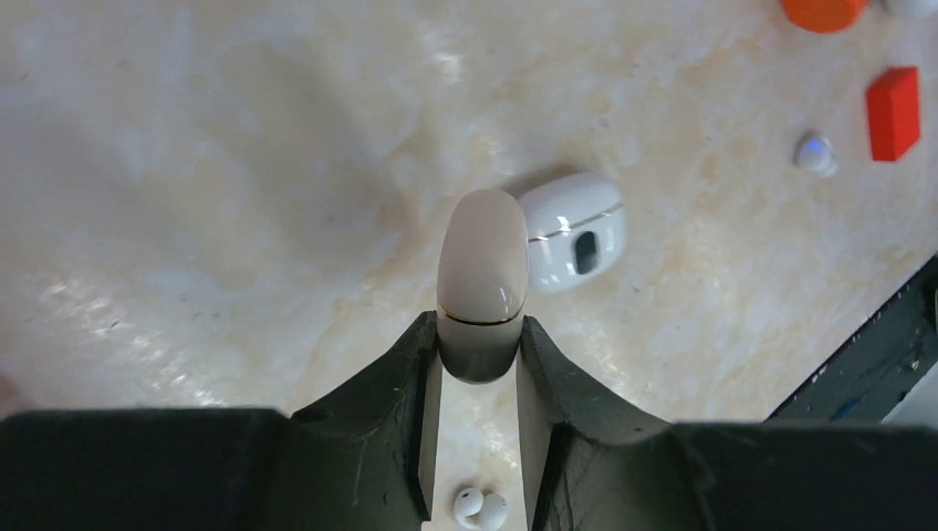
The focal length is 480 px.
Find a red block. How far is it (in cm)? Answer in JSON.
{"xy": [894, 110], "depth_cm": 27.6}
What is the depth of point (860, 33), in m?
0.26
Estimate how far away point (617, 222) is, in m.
0.20
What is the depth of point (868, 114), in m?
0.29
